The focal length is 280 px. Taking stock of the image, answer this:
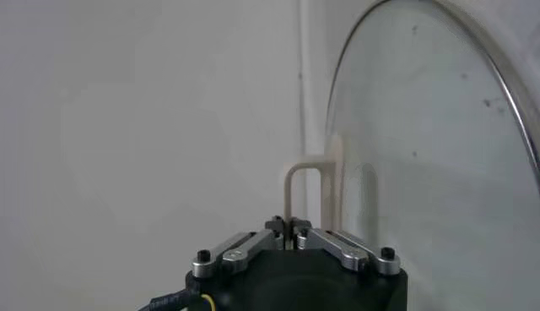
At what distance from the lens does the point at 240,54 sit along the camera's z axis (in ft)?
1.773

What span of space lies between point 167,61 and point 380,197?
1.605ft

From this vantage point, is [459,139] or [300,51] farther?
[300,51]

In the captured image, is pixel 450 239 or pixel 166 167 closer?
pixel 450 239

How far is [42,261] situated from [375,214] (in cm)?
73.8

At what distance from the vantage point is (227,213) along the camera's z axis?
60.1cm

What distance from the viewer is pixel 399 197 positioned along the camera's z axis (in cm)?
18.2

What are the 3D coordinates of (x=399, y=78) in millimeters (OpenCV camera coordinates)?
(78, -49, 168)

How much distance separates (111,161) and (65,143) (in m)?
0.099

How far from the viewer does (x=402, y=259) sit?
0.184 metres

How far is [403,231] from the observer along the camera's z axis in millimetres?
179

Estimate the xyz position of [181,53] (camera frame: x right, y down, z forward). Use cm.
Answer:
(-17.7, -20.3, 53.8)

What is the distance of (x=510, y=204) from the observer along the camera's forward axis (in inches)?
3.97

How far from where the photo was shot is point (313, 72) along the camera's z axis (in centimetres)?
43.3

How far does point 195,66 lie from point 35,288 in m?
0.620

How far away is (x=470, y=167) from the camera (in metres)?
0.118

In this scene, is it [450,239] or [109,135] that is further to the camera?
[109,135]

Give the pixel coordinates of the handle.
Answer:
[305,166]
